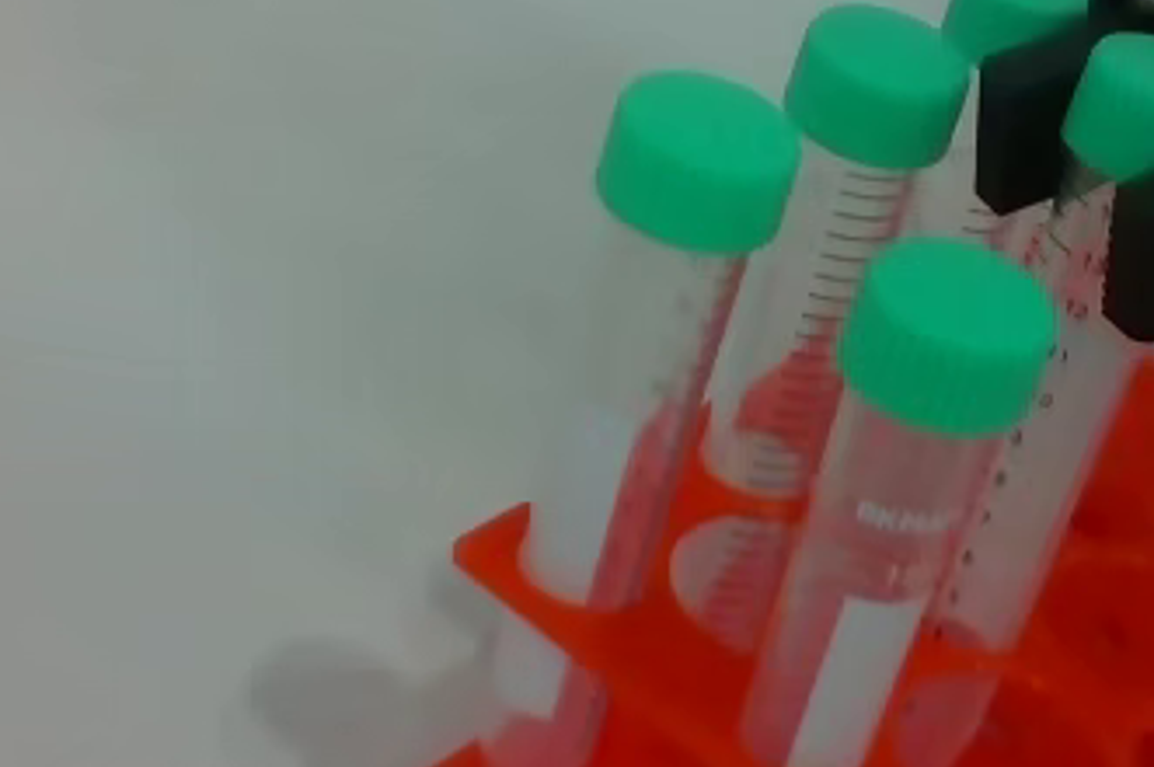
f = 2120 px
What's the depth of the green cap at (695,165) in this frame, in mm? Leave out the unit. 215
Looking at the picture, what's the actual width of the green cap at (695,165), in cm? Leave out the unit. 2
